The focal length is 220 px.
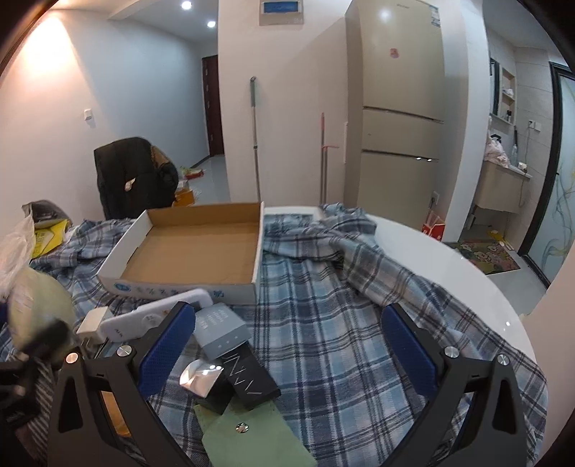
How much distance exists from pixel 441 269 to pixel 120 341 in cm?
46.8

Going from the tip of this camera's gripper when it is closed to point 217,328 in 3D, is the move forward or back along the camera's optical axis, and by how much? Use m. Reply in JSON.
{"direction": "forward", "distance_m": 0.058}

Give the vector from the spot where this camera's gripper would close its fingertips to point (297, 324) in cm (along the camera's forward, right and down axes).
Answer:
(9.9, 1.1, 5.5)

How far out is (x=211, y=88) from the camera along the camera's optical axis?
3.365 metres

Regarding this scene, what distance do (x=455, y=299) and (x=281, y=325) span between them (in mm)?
219

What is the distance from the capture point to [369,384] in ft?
0.535

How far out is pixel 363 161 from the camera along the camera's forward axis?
1.139 meters

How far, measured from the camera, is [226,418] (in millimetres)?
136

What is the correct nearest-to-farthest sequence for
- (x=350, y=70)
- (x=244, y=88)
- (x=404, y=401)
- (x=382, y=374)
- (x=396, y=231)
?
(x=404, y=401), (x=382, y=374), (x=396, y=231), (x=350, y=70), (x=244, y=88)

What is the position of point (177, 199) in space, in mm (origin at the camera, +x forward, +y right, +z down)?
(2092, -1138, -419)

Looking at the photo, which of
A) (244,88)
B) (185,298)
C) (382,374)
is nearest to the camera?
(382,374)

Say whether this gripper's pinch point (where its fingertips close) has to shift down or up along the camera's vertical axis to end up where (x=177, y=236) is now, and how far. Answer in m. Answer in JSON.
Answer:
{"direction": "up", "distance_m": 0.043}

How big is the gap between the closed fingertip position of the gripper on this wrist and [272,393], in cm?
9.1

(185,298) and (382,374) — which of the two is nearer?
(382,374)

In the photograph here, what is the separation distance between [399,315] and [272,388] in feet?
0.409

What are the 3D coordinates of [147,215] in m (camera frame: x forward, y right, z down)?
(0.373, -0.273, -0.048)

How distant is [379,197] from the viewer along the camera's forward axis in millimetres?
1252

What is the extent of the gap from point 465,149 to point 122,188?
94.00 inches

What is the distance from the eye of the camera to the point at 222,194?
243.6 cm

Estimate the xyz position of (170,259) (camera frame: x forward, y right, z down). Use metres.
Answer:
(0.319, -0.185, 0.031)

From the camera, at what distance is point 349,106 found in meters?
1.288

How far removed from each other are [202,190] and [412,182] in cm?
230.6

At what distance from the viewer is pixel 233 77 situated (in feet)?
4.182

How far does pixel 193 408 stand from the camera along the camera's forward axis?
14.4cm

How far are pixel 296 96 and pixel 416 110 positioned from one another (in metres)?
0.838

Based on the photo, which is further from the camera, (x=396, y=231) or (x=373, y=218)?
(x=373, y=218)

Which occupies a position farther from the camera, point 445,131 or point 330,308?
point 445,131
